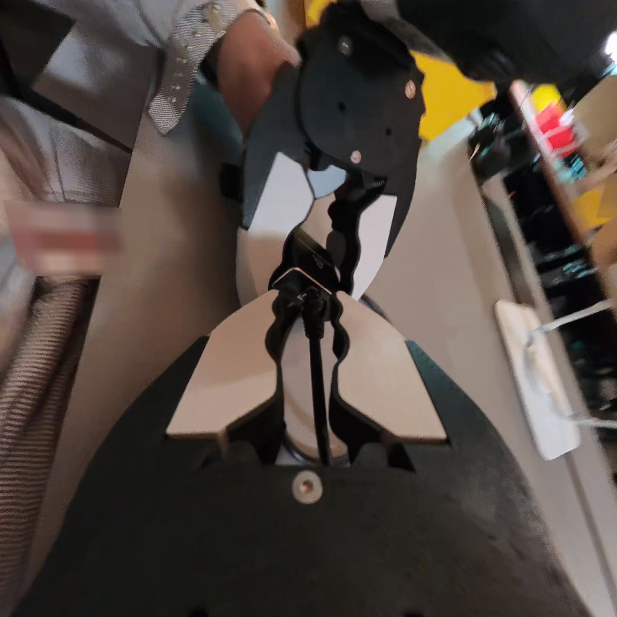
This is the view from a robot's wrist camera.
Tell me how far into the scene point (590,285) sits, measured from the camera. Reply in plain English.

From the lens, point (590,285) is about 139.9 centimetres away.

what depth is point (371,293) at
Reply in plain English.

From the lens, point (371,293) is about 25.5 centimetres away.

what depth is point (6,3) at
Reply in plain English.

Seen from the camera, point (6,3) lies at a depth of 76.5 centimetres.

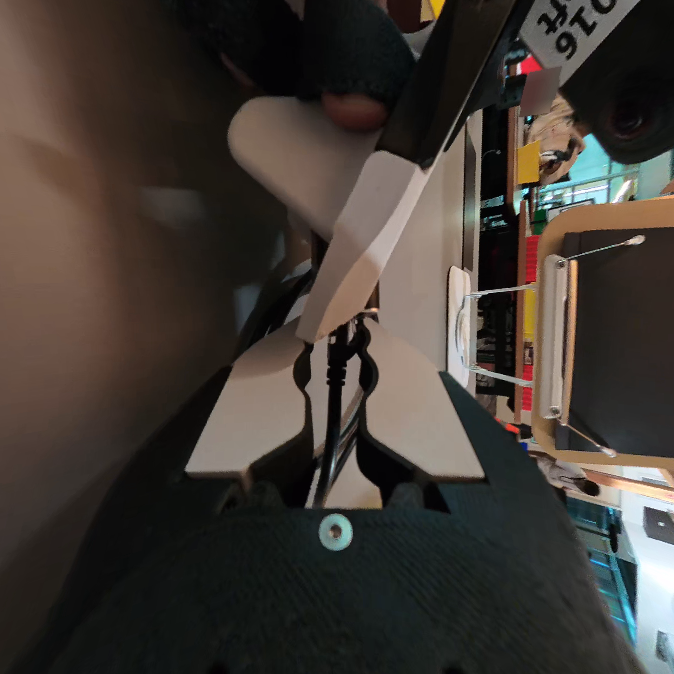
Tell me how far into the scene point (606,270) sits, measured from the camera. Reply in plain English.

From the lens, point (606,270) is about 35.5 centimetres away.

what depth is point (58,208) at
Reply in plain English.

From the lens, point (58,208) is about 8.6 centimetres away.

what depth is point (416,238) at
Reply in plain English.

Seen from the camera, point (416,238) lies at a depth of 33.6 centimetres.

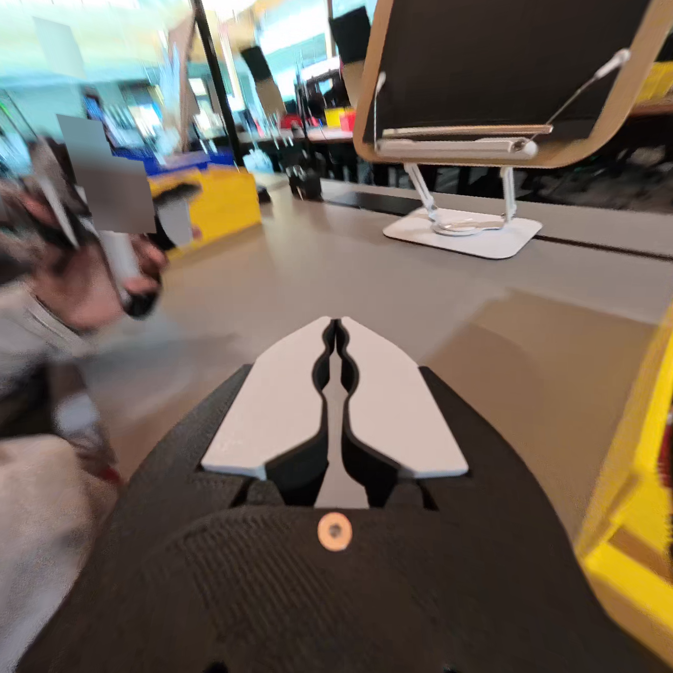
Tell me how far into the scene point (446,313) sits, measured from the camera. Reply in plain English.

From the lens, point (446,313) is about 32.7 centimetres away.

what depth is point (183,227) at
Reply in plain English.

From the lens, point (183,227) is about 31.6 centimetres away.

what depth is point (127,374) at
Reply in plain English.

Seen from the camera, point (127,374) lies at a depth of 31.2 centimetres.

